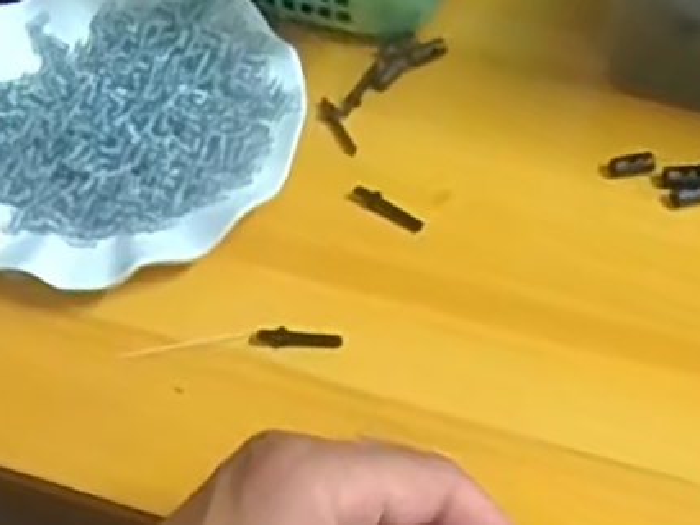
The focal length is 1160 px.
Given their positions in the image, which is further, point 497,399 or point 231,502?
point 497,399

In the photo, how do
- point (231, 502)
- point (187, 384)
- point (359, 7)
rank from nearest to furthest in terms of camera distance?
1. point (231, 502)
2. point (187, 384)
3. point (359, 7)

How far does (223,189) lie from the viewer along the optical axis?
1.655 feet

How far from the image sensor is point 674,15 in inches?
19.92

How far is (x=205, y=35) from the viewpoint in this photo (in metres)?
0.554

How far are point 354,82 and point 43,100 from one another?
14.8cm

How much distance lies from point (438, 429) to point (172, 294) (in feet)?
0.416

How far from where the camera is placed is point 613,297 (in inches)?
20.13

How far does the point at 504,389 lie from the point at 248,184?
0.141 meters

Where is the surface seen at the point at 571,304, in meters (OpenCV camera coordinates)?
(0.095, 0.018, 0.511)

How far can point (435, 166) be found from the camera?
0.537 meters

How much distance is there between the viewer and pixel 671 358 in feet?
1.645

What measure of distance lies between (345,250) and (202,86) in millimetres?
103

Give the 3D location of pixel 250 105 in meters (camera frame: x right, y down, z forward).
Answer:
(-0.045, -0.071, 0.526)

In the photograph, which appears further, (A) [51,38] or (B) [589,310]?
(A) [51,38]

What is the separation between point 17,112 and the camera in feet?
1.733

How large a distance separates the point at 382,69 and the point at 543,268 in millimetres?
128

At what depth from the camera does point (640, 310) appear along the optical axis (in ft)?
1.669

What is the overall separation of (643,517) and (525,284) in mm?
108

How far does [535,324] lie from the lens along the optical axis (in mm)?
508

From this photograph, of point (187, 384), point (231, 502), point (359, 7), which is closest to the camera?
point (231, 502)

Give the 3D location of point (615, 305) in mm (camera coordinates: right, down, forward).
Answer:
(113, 19, 510)
